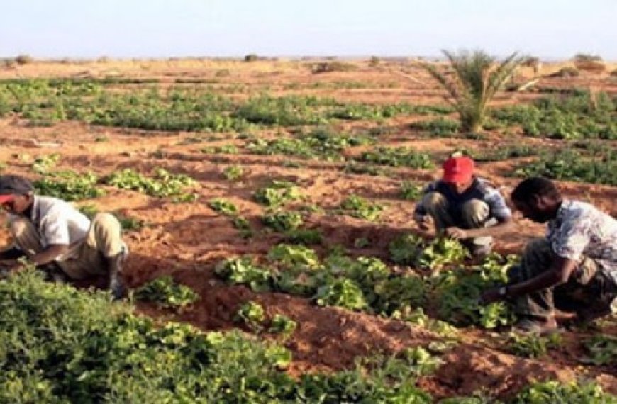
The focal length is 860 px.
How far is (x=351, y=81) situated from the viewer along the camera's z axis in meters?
33.7

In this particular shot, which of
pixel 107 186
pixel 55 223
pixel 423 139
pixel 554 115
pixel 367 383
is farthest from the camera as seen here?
pixel 554 115

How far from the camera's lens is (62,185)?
986 cm

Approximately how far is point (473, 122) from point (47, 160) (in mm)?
7837

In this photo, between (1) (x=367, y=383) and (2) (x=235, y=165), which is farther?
(2) (x=235, y=165)

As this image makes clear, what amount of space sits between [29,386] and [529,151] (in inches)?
386

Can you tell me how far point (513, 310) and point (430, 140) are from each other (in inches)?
360

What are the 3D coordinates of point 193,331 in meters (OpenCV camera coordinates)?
(-0.74, 0.84, 5.55)

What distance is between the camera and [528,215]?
570 centimetres

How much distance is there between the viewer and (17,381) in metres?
4.84

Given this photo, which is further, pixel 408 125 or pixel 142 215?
pixel 408 125

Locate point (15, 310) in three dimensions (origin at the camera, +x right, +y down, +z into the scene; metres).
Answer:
(-1.90, 0.71, 5.59)

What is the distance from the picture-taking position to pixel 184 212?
30.4ft

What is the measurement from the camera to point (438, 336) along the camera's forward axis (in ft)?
18.6

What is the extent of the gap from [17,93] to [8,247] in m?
18.8

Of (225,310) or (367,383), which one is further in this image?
(225,310)

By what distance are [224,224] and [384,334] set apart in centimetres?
350

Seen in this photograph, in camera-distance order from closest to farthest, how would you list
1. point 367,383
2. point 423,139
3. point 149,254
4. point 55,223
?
1. point 367,383
2. point 55,223
3. point 149,254
4. point 423,139

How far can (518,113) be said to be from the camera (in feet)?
60.2

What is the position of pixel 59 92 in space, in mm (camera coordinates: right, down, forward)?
(-7635, -3365, 26359)

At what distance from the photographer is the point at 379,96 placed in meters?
25.6

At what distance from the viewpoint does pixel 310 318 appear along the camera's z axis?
240 inches

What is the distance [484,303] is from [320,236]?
94.5 inches
